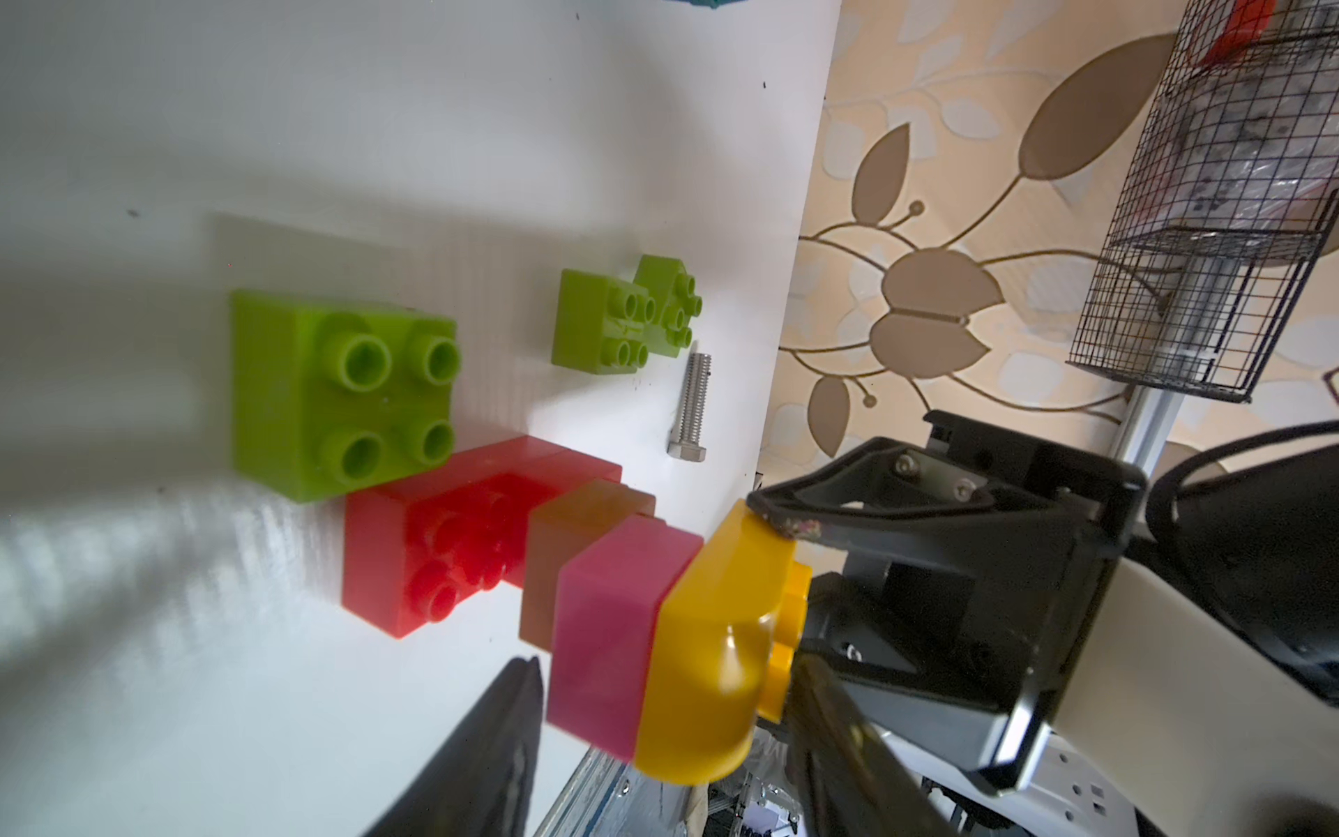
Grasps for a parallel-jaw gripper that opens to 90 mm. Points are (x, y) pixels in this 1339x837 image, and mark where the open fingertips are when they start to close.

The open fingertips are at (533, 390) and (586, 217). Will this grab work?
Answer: No

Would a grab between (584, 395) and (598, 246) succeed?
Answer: Yes

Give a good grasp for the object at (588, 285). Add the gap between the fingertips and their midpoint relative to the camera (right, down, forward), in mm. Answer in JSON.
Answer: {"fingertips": [[573, 403], [614, 248]], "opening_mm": 56, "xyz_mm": [-28, -32, 173]}

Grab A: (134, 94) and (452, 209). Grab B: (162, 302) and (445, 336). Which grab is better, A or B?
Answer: B

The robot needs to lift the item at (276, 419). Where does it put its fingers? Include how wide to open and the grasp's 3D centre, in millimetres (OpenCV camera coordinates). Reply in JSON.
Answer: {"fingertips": [[61, 397], [470, 378]], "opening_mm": 69, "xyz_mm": [-66, -6, 92]}

